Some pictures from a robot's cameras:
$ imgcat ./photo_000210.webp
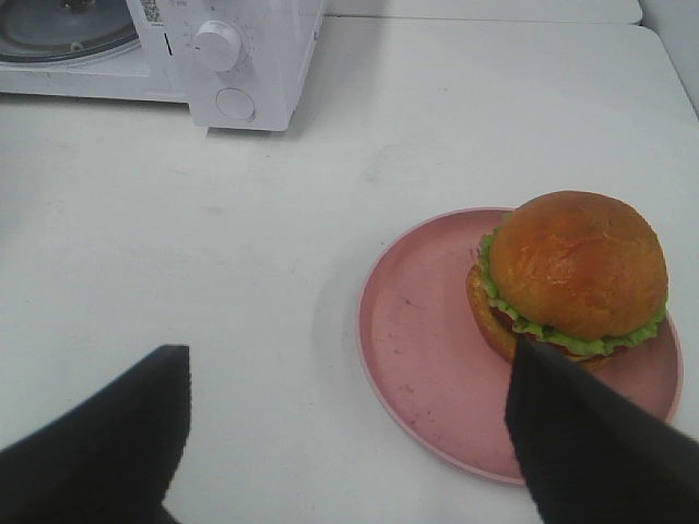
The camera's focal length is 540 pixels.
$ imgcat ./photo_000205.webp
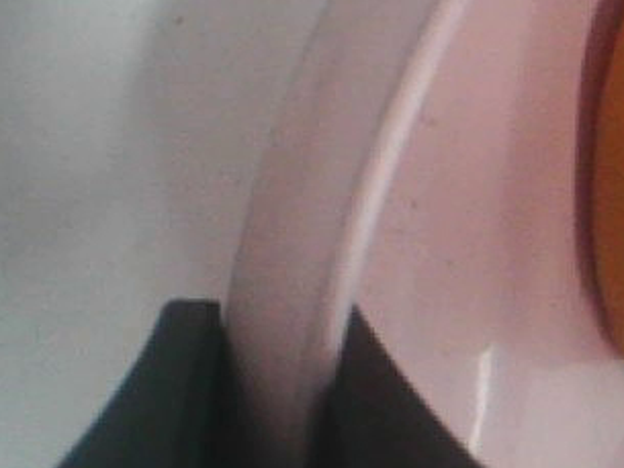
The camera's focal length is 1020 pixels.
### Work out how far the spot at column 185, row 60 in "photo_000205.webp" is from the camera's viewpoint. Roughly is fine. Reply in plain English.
I'd say 0.18m.

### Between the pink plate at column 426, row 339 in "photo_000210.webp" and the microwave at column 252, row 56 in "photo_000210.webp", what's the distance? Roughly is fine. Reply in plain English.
Just about 0.28m.

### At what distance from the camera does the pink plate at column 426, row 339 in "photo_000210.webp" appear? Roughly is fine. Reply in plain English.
0.39m or so.

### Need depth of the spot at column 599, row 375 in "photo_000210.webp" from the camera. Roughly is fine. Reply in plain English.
The spot at column 599, row 375 in "photo_000210.webp" sits about 0.37m away.

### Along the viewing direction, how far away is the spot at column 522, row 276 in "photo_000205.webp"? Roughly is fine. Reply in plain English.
The camera is 0.16m from the spot at column 522, row 276 in "photo_000205.webp".

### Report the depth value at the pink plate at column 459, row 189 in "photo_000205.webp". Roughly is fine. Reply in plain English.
I'd say 0.14m.

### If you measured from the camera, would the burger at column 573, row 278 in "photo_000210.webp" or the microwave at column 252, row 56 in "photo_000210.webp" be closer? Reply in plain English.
The burger, by the look of it.

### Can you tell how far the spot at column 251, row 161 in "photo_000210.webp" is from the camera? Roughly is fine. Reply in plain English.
I'd estimate 0.52m.

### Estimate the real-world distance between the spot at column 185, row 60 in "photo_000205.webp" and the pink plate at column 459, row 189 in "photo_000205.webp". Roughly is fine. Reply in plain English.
About 0.06m.

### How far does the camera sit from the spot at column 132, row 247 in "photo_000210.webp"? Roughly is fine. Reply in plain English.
That's 0.46m.

